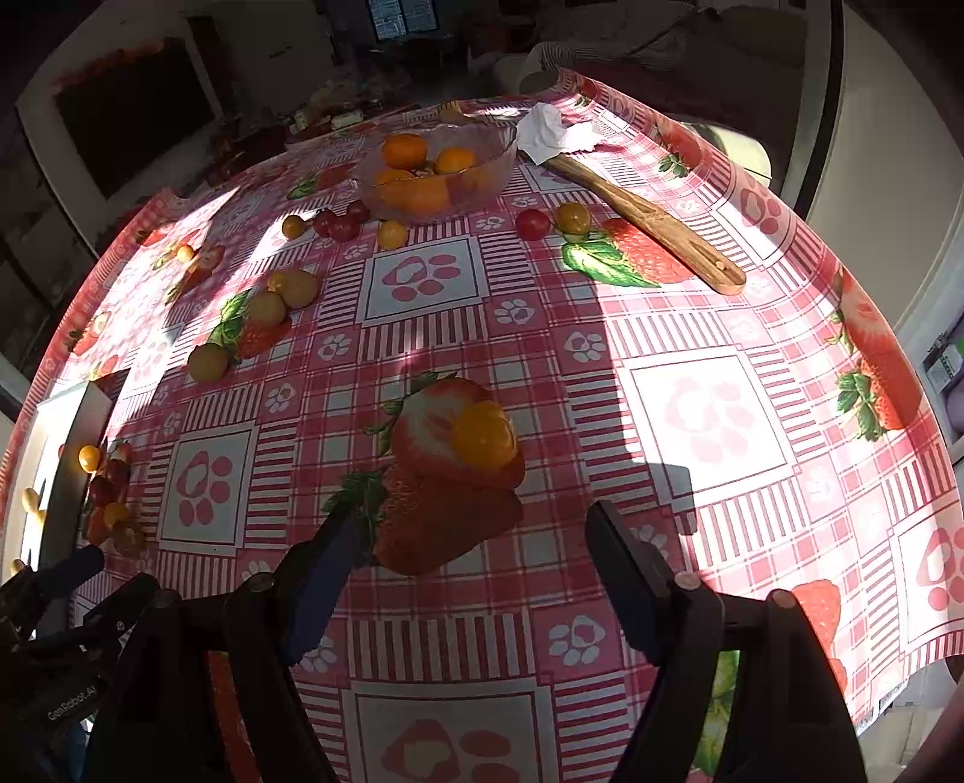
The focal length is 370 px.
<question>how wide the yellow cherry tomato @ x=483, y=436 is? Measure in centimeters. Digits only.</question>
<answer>2.3</answer>
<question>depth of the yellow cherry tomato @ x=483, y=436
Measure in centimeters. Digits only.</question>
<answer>12.8</answer>
